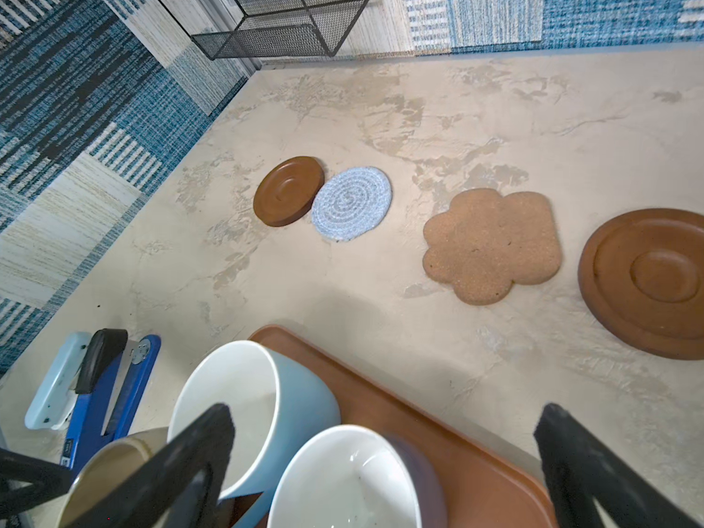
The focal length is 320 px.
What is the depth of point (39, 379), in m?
0.451
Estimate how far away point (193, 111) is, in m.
0.690
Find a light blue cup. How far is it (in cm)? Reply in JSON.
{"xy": [283, 405], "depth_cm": 18.6}
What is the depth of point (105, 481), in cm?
23.7
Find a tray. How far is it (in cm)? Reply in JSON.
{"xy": [497, 498], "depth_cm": 20.8}
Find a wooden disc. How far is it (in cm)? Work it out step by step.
Location: (677, 284)
Edge pixels: (654, 353), (700, 215)
Apparent span = √((700 - 654)² + (353 - 215)²) = 145 px
Real span ≈ 10.9 cm
Distance from the camera = focal length · real span / apparent span = 320 · 10.9 / 145 = 24.1 cm
